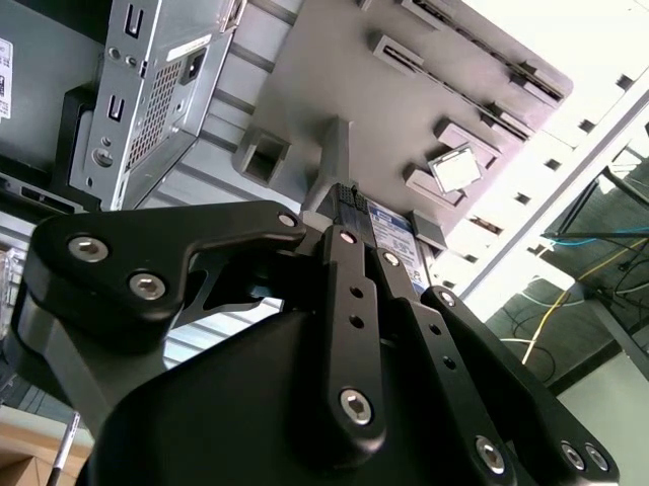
From the viewpoint of this photo, point 390,218 is 0.37 m away.
Point 560,125 sits 0.34 m from the camera.
The camera is separated from point 431,258 by 0.35 m.
The estimated distance from point 18,151 to point 431,258 is 0.30 m.
The camera depth at point 191,349 is 0.51 m.
The direct distance between point 390,218 and point 560,125 works out to 0.17 m.
Relative to the camera, point 18,151 sits at a depth of 0.20 m.
From the lens, point 212,20 is about 0.23 m away.
